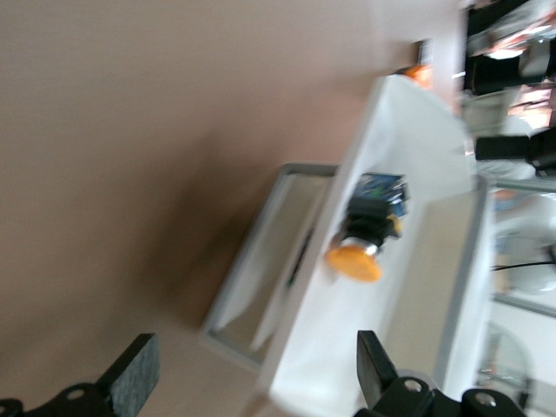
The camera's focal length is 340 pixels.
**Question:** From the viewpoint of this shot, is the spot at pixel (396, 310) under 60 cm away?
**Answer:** yep

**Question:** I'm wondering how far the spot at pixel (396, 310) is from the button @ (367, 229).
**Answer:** Best guess: 15.0 cm.

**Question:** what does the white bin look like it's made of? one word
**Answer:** plastic

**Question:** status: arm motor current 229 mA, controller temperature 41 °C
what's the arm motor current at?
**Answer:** 229 mA

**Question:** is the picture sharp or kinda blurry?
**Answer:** a bit blurry

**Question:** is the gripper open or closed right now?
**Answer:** it's open

